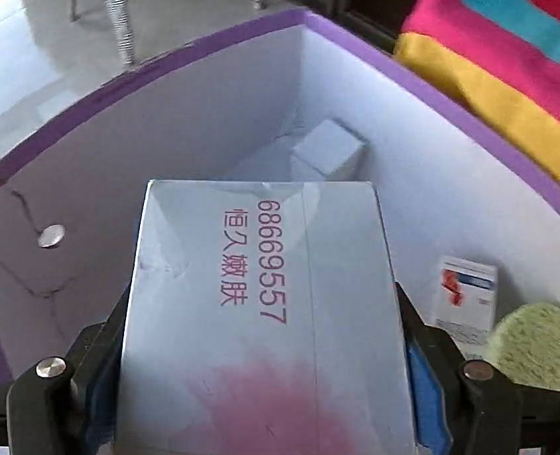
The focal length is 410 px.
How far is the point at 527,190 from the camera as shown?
0.18 meters

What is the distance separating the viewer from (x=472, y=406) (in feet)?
0.23

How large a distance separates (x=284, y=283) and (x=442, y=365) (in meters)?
0.04

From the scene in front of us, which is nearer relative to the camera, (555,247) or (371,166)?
(555,247)

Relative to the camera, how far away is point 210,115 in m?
0.24

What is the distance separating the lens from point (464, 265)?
0.23 meters

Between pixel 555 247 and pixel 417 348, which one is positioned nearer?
pixel 417 348

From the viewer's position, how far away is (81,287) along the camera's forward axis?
0.806 ft

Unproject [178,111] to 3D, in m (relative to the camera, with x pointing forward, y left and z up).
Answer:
(0.227, 0.059, 0.067)

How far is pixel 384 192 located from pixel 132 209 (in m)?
0.17

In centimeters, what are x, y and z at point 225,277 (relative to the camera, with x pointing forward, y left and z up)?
(9.4, 1.2, -1.2)

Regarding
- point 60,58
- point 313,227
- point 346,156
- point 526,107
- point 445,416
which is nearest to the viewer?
point 445,416

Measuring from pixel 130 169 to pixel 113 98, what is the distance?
0.05 metres

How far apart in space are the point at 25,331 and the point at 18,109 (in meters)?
1.04

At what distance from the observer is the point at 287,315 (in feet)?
0.29

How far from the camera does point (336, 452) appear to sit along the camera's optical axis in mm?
74

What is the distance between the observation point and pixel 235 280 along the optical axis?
3.69 inches

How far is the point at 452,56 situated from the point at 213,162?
0.17m

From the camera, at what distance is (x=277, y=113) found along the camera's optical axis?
283 millimetres

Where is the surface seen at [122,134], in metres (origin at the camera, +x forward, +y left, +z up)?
(0.209, 0.087, 0.050)

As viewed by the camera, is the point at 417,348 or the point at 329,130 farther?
the point at 329,130

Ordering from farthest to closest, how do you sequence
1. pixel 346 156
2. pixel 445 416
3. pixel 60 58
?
pixel 60 58 > pixel 346 156 > pixel 445 416

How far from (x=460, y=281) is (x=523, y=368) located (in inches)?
2.61
